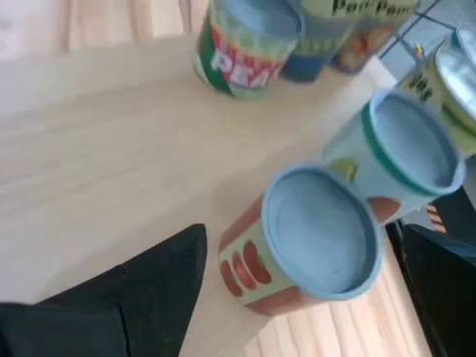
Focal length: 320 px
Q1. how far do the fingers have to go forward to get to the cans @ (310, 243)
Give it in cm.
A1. 3.2

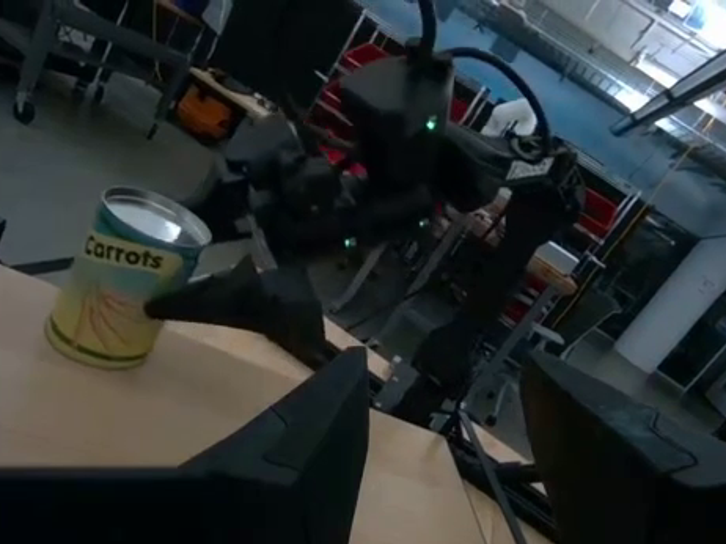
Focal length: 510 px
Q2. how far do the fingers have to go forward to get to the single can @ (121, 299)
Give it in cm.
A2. 19.5

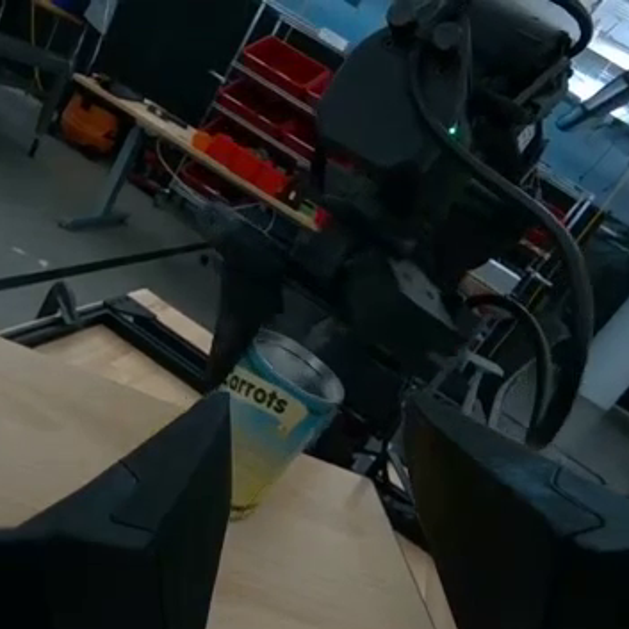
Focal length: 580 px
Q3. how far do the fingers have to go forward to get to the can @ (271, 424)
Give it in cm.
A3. 19.5

